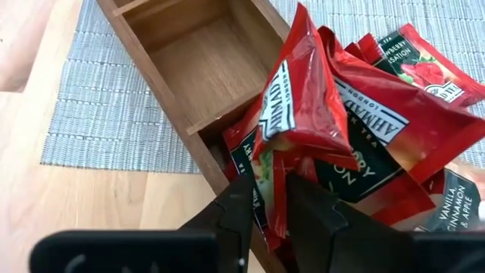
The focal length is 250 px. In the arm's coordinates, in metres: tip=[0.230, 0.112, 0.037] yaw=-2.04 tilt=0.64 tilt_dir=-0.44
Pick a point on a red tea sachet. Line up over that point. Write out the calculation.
Red tea sachet: at (298, 98)
Going straight down, the gripper lands at: (268, 179)
Gap right in the image ≈ 0.007 m
Gap up in the image ≈ 0.021 m
Image right, in the arm's axes = (cos(yaw), sin(yaw)) = (cos(-2.04), sin(-2.04)) = (-0.452, -0.892)
Image up, in the arm's axes = (-sin(yaw), cos(yaw)) = (0.892, -0.452)
Move = gap right · image right + gap up · image up = 0.007 · (-0.452, -0.892) + 0.021 · (0.892, -0.452) = (0.016, -0.016) m
New position = tip + move = (0.230, 0.112) + (0.016, -0.016) = (0.246, 0.096) m
Distance to move = √(0.016² + (-0.016)²) = 0.023 m
Lined up before moving (within 0.02 m)? 0.023 ≥ 0.02, so no
